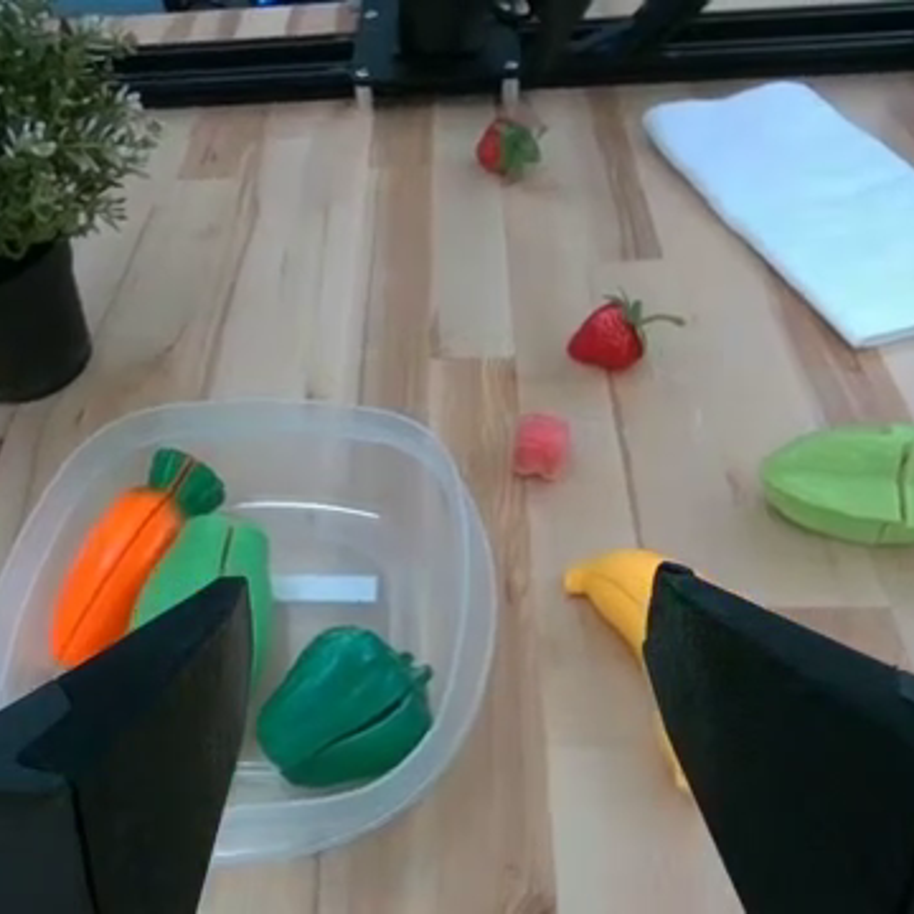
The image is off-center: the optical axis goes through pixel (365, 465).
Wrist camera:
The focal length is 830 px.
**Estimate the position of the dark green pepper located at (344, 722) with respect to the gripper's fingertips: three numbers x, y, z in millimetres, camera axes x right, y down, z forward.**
(-17, 61, 145)

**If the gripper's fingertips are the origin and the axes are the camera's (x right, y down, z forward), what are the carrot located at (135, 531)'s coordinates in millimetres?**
(-97, 6, 201)

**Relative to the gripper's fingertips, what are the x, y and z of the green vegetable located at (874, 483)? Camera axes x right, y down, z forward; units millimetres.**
(183, -12, 201)

